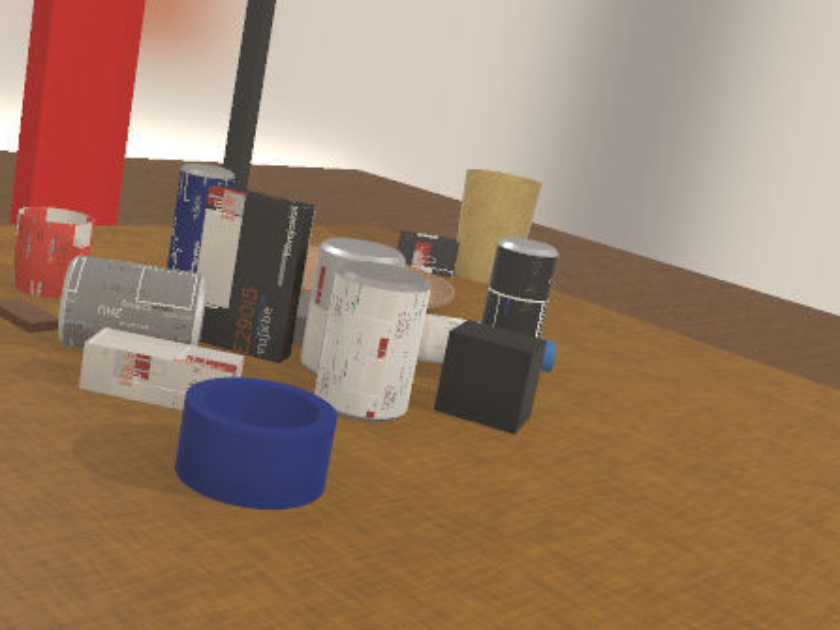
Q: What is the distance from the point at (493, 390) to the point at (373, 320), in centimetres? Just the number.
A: 12.4
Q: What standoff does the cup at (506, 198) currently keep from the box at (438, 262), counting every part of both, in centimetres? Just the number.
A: 1.1
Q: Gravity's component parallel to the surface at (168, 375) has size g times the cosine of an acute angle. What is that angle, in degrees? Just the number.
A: 0
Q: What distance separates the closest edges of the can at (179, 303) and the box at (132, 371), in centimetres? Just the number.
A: 2.2
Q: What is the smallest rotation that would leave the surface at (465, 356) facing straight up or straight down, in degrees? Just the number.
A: 90
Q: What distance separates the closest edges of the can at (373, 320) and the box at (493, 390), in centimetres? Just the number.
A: 2.7
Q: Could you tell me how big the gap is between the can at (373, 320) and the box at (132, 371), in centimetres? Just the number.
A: 6.5
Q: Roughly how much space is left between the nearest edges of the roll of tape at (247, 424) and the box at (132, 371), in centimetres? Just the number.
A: 4.1
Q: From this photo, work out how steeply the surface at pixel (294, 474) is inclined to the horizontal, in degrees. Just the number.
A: 90
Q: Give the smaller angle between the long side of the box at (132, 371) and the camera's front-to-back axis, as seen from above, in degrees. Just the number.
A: 90
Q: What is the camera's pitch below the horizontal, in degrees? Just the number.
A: 14
